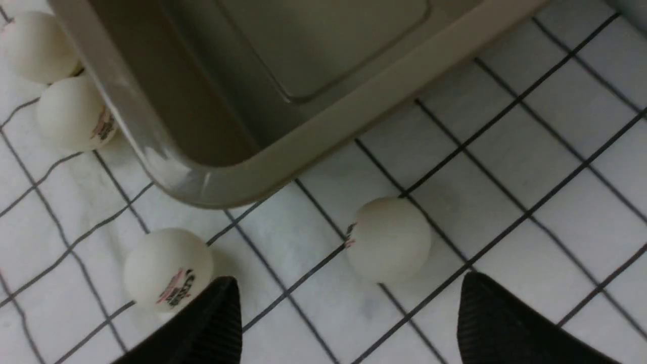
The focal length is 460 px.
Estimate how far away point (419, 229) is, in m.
0.205
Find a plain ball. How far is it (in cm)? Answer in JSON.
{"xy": [389, 231], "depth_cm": 20.1}
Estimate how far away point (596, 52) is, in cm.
25.0
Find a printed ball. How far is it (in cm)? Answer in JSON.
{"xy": [77, 124], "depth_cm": 24.0}
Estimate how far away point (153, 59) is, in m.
0.209
